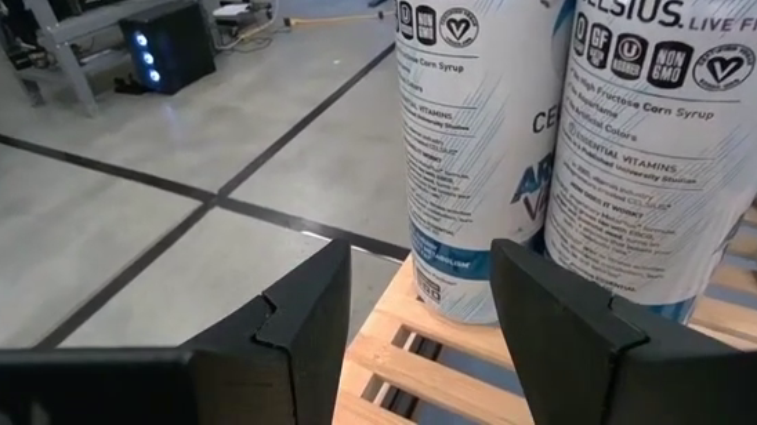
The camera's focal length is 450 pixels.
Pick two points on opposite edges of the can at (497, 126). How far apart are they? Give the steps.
True span ≈ 5.1 cm
Opposite edges: (404, 126), (556, 126)
Span in the image = 556 - 404 = 152 px
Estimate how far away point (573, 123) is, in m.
0.13
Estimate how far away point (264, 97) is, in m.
2.65
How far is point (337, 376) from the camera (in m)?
0.09
